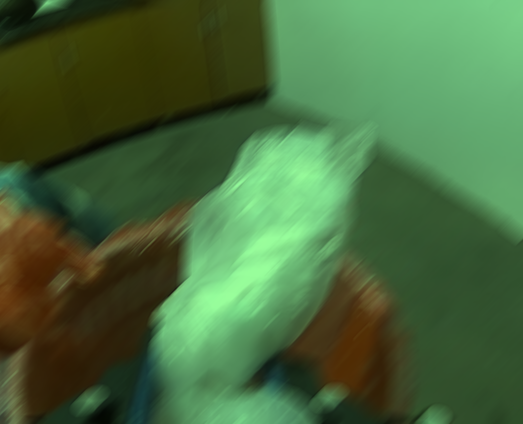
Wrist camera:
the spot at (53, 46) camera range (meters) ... 1.31
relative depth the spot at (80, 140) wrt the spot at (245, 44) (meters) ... -0.25
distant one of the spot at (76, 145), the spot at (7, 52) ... spot at (76, 145)
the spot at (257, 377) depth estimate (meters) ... 0.09
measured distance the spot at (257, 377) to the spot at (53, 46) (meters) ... 1.77
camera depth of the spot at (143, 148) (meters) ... 1.70
